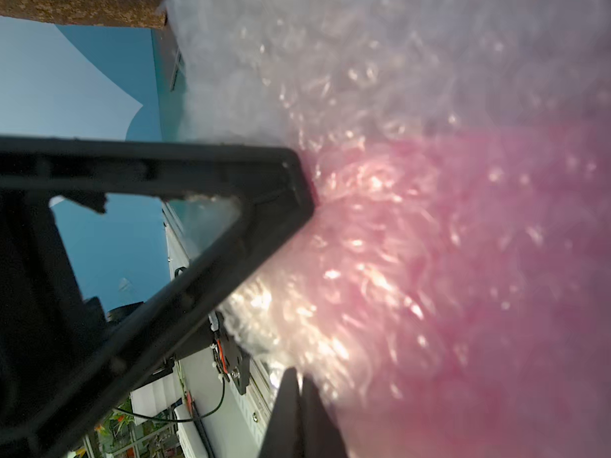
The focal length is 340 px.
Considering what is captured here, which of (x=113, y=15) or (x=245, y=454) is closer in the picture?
(x=113, y=15)

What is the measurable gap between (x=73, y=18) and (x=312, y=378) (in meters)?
0.43

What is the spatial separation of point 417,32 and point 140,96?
0.65 metres

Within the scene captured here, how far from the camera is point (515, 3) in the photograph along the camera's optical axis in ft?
0.17

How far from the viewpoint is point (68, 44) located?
492mm

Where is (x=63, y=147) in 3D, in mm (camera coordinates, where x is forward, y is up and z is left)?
(63, 15, 48)

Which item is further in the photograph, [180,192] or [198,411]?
[198,411]

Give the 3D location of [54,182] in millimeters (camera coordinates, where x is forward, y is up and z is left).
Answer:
(64, 9, 50)

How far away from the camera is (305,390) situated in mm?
92

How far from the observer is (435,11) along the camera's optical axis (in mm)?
57

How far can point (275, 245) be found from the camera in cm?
8.2

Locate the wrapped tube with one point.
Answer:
(463, 268)

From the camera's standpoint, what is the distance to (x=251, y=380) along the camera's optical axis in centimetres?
39.5

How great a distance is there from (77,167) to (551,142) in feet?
0.29

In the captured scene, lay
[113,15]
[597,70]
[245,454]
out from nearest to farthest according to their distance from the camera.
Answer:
[597,70]
[113,15]
[245,454]

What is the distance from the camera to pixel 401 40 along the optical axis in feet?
0.20

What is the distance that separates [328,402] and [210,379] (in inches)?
20.84

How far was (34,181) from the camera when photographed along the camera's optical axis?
62mm
